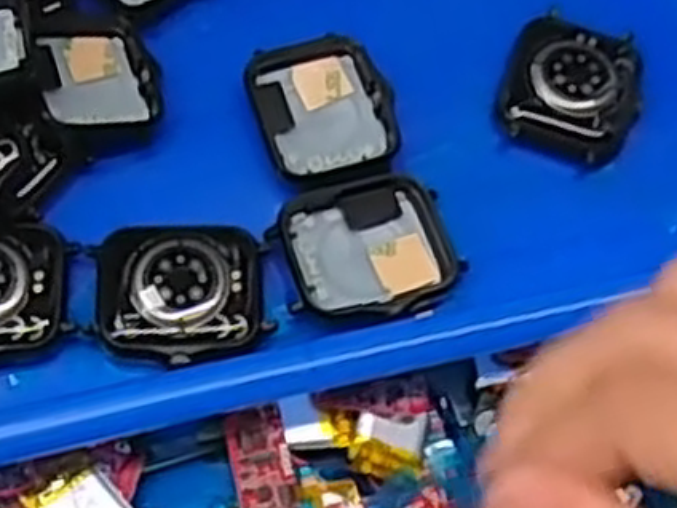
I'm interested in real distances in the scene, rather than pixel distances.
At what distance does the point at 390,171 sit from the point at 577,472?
0.120 meters

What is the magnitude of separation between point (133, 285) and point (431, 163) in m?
0.090

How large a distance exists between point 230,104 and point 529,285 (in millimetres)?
95

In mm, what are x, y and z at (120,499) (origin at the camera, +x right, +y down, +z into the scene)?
(-52, 58, 269)

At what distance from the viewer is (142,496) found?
284 millimetres

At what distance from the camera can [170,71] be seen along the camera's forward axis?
0.321 metres

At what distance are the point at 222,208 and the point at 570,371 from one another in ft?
0.364

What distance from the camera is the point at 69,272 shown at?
29.1 centimetres

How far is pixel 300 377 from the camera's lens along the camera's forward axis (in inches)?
11.41

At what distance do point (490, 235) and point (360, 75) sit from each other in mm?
59

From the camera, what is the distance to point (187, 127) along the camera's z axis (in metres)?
0.315

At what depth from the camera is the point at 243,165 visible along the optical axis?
1.020 ft

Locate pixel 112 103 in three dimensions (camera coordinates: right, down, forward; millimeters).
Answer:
(-64, -43, 314)

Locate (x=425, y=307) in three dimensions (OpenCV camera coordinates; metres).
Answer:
(0.022, 0.014, 0.301)

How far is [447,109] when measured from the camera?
1.075ft

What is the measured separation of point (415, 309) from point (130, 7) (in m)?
0.122

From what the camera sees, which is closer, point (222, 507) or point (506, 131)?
point (222, 507)

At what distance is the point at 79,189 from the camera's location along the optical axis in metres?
0.302

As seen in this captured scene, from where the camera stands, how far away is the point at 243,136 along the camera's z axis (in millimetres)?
314
